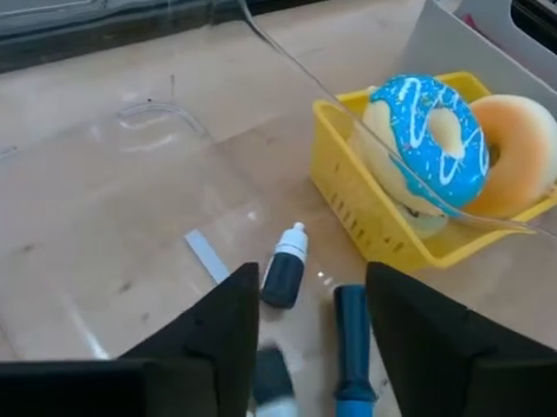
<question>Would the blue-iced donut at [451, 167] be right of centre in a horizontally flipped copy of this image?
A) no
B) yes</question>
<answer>A) no</answer>
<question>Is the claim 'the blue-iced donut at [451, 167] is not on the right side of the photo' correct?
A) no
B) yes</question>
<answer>A) no</answer>
